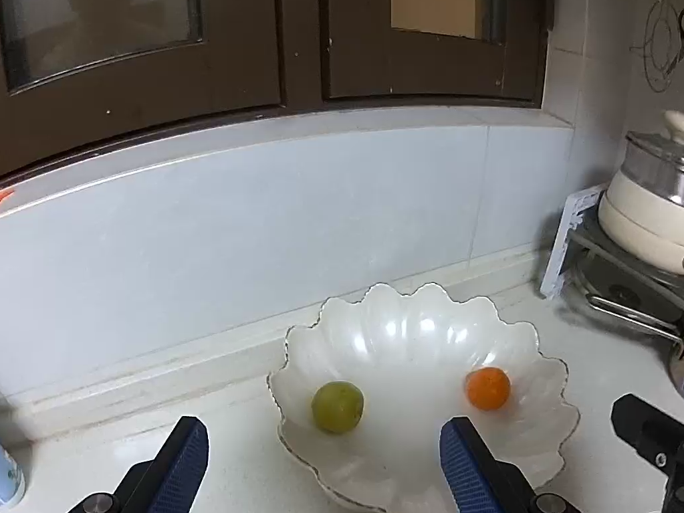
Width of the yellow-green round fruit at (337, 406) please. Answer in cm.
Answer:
4.7 cm
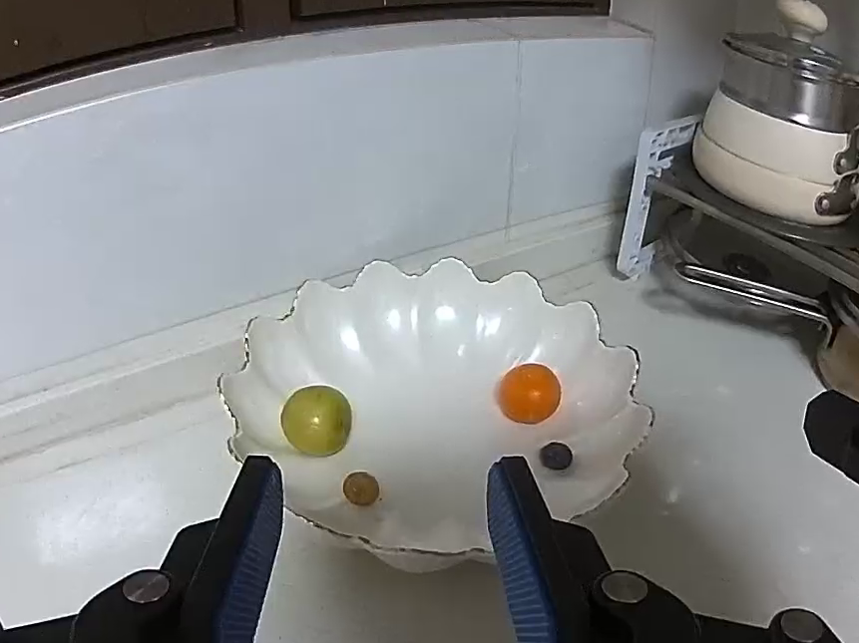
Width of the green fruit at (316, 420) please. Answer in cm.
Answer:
4.7 cm
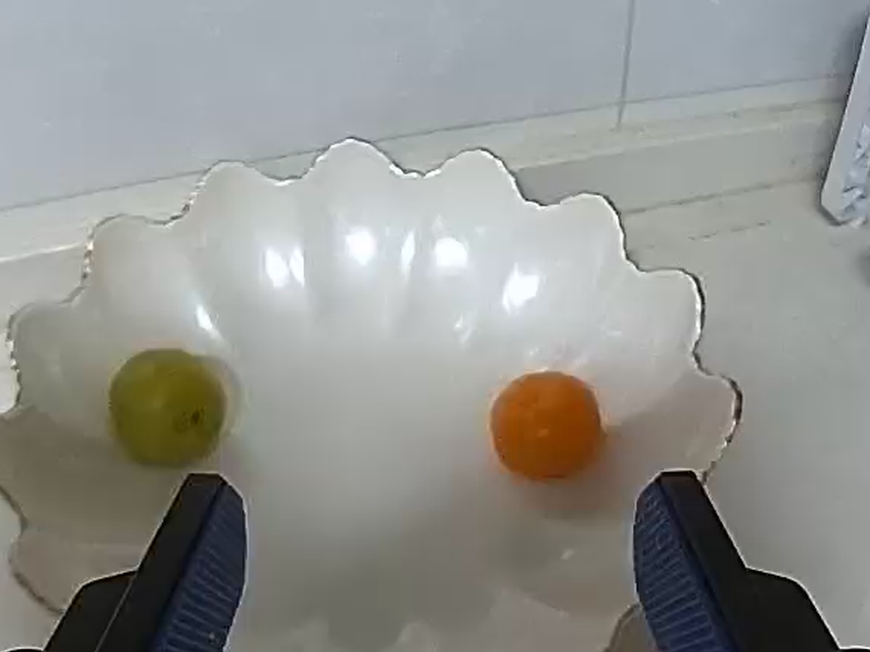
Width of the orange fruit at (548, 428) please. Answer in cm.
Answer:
4.4 cm
